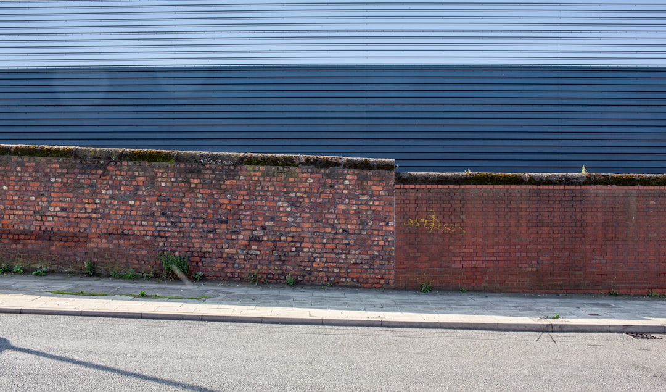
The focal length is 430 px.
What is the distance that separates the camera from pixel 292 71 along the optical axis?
11.7m

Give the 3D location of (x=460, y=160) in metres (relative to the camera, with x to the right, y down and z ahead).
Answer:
(3.40, -0.96, 11.48)

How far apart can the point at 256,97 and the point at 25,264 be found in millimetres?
6502

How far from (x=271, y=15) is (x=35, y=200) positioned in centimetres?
739

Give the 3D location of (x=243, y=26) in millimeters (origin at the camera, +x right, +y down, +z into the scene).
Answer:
(-2449, -4645, 11812)

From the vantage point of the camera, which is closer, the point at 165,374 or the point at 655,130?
the point at 165,374

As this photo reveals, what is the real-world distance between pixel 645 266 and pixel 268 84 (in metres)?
9.87

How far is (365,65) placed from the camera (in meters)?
11.7

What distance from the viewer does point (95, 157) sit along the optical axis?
848 centimetres

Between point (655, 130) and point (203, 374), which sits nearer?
point (203, 374)

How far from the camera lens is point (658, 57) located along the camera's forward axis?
39.0ft

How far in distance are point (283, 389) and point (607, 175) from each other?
8451mm

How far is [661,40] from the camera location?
11.9 m

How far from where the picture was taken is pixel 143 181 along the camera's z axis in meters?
8.46

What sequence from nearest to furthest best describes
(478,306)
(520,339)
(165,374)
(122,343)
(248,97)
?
(165,374), (122,343), (520,339), (478,306), (248,97)

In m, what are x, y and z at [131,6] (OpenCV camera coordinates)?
(-5.63, -5.29, 12.01)

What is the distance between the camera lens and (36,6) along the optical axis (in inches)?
477

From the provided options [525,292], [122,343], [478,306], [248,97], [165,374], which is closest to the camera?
[165,374]

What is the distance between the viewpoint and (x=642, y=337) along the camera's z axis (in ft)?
20.7

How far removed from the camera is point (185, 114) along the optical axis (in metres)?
11.7

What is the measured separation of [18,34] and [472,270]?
535 inches

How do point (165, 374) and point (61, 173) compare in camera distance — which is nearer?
point (165, 374)

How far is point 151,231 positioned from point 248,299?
2.67 meters
